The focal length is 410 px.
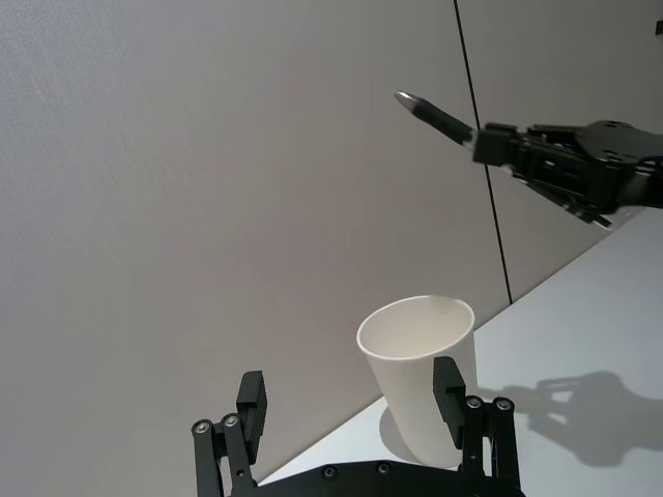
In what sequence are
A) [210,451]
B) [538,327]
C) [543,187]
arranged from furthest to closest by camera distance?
1. [538,327]
2. [543,187]
3. [210,451]

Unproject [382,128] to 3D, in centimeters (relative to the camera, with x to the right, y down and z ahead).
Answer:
(4.6, -10.8, 38.5)

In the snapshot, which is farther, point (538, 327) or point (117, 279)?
point (538, 327)

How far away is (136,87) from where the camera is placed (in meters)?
0.277

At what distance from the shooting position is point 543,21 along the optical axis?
0.482 meters

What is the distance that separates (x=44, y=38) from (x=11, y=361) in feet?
0.664

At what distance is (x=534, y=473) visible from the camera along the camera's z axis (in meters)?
0.287

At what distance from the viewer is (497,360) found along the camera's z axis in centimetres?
40.6

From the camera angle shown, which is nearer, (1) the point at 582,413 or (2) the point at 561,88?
(1) the point at 582,413

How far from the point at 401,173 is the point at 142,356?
0.276 m

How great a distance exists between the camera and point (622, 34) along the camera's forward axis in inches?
22.10

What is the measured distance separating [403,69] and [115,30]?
0.247 metres

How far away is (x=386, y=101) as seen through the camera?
0.385 m

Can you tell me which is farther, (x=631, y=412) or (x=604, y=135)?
(x=631, y=412)

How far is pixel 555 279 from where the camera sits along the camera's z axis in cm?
52.8

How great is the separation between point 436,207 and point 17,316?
362 mm

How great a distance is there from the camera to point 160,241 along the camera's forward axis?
0.294 meters

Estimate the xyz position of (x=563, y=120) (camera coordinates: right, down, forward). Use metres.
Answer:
(0.295, -0.158, 0.520)

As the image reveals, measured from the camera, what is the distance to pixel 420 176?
1.356 feet

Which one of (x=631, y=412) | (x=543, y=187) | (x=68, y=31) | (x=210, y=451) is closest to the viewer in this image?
(x=210, y=451)

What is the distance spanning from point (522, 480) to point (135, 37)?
40.7cm

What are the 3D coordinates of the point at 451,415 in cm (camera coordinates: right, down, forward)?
(4.2, 6.2, 14.6)

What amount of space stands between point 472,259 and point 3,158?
42.4cm
